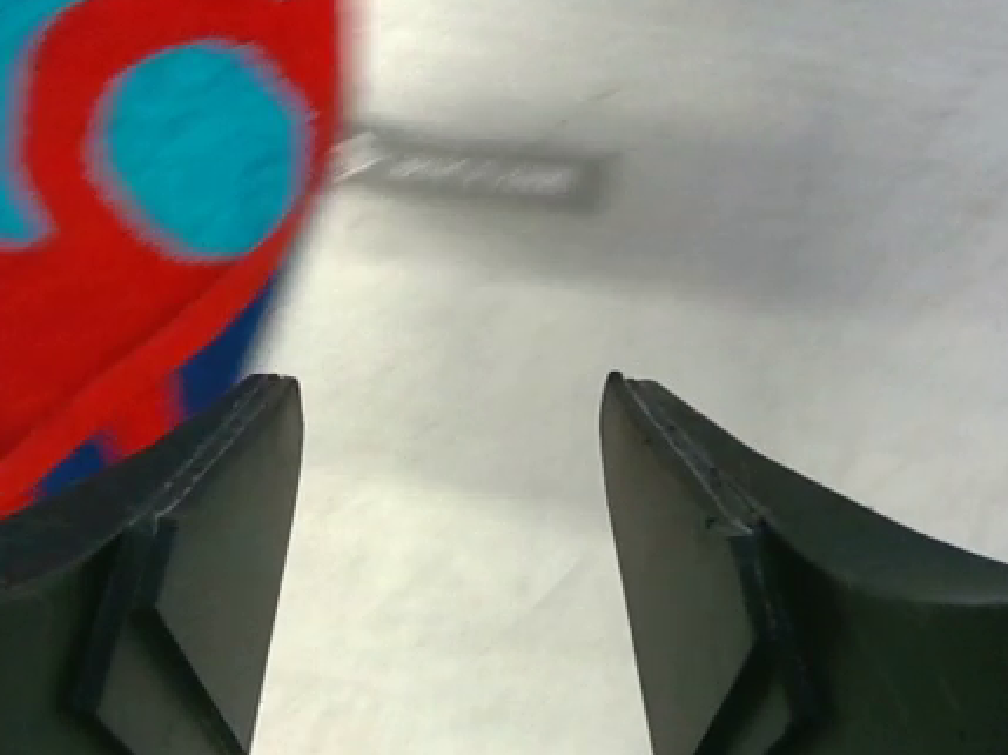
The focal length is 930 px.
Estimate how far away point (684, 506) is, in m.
0.099
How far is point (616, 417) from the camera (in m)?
0.142
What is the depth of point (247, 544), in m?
0.115
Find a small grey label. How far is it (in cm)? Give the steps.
Location: (374, 154)
Edge pixels: (337, 152), (600, 187)
Span in pixels = sqrt((600 - 337)**2 + (187 - 152)**2) = 265 px
True span ~ 5.4 cm
Depth = focal length * true span / span in pixels = 930 * 5.4 / 265 = 19.0 cm
